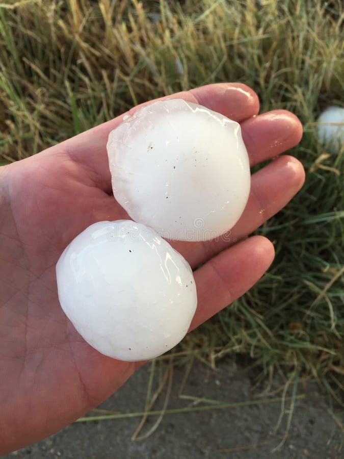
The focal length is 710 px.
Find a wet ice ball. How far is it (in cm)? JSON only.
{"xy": [180, 169], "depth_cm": 24.4}
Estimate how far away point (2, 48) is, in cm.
32.1
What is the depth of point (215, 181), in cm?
24.5
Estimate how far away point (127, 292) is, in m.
0.230
